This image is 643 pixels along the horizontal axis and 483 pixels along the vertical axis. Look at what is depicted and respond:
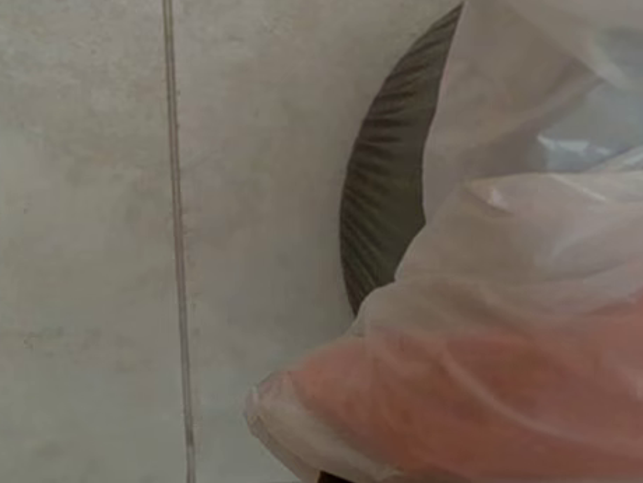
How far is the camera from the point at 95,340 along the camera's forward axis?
0.34 meters

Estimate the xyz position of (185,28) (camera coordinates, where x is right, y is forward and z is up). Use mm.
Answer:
(-49, 345, 76)

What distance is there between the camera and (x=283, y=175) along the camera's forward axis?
351 mm

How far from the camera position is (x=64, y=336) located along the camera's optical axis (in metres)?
0.34

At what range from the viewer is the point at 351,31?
0.35 m

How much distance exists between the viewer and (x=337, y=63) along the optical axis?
1.158 ft

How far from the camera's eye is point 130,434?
349 millimetres

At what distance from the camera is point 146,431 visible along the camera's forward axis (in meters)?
0.35

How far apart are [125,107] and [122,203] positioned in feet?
0.11

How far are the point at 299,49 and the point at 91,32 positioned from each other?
0.07 m

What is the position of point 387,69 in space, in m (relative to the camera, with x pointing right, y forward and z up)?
(0.026, 0.357, 0.065)

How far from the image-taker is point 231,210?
349 millimetres

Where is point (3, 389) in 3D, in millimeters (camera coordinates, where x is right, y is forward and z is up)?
(-117, 342, -55)

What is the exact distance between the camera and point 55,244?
13.43 inches
